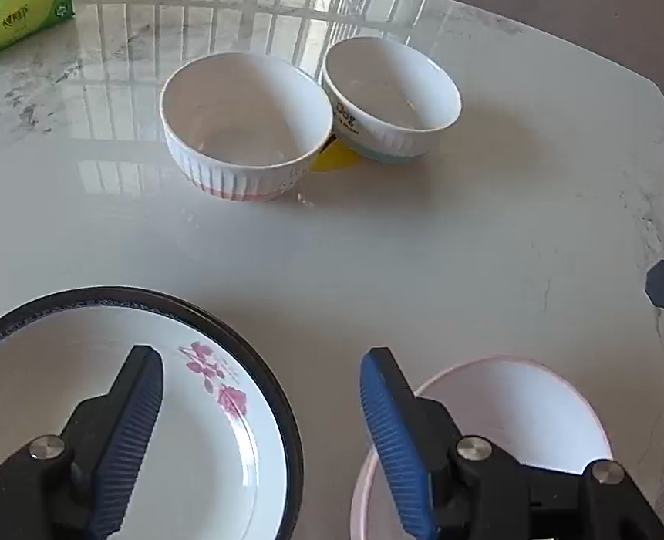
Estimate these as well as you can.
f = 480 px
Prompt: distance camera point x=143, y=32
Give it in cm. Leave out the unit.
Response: 39.7

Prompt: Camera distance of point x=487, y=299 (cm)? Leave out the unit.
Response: 34.6

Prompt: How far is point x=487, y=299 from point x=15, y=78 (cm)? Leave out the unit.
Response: 44.5

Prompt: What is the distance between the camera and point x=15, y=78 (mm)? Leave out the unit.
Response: 330

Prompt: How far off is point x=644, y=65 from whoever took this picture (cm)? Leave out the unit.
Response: 139.3

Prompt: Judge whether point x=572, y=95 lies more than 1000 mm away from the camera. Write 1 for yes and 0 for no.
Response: 0

